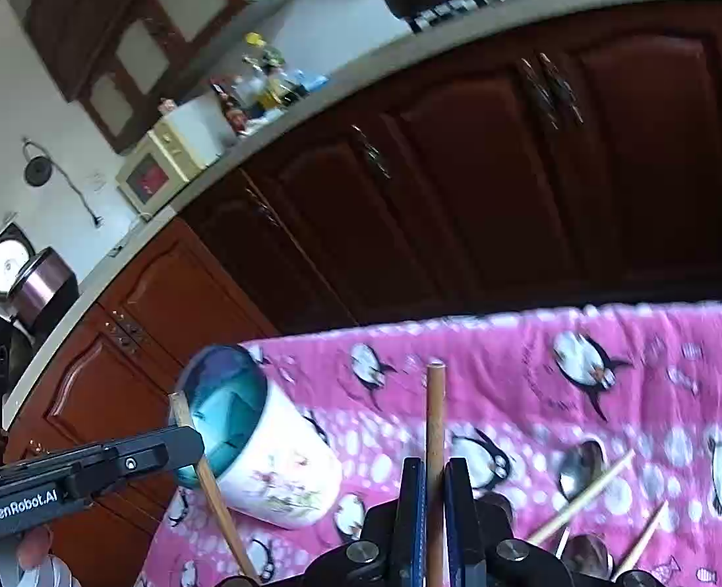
How far into the scene is the spot at (395, 318), counting from the camera? Roughly is fine.
Approx. 50 in.
Estimate how far the countertop located at (422, 39) lies from the spot at (490, 400) in the physical scene. Roughly is fine.
Approx. 27 in.
Which one is closer to the lens, the countertop located at (422, 39) or the spot at (363, 358), in this image?
The spot at (363, 358).
The spot at (558, 471) is how far from the camera? Roughly is fine.
Approx. 9 in.
